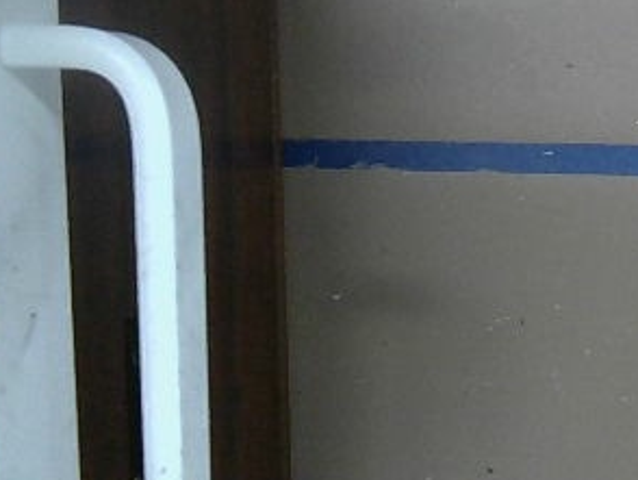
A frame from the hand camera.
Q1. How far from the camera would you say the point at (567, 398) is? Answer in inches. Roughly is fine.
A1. About 13 inches.

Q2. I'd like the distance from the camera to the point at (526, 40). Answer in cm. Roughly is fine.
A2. About 31 centimeters.

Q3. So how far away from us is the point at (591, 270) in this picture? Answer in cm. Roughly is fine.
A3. About 31 centimeters.

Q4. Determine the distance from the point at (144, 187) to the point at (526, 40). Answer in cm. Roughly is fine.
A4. About 17 centimeters.

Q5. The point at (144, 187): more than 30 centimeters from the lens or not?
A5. No.

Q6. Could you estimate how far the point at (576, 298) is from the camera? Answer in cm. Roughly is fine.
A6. About 32 centimeters.

